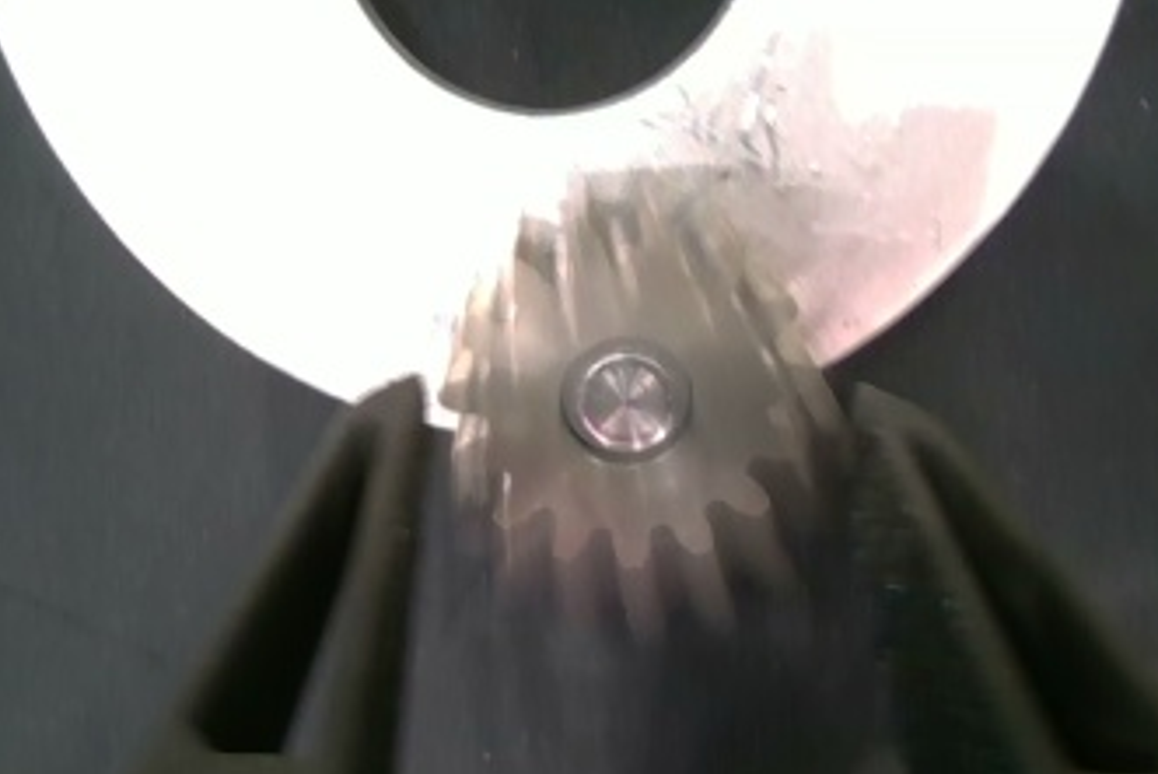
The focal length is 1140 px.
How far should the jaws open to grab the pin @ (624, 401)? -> 1.2 cm
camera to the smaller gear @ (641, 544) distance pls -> 11.5 cm
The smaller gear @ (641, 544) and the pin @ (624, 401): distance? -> 1.5 cm
